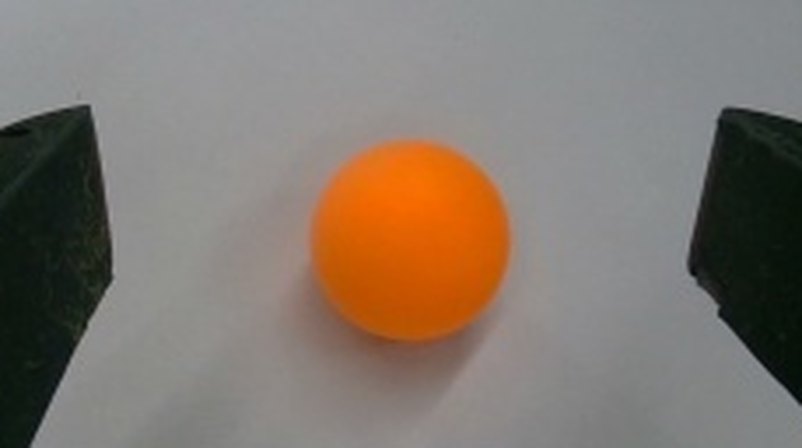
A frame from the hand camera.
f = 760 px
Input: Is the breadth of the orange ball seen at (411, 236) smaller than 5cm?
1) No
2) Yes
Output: 2
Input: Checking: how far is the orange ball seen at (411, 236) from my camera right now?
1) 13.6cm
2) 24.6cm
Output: 1
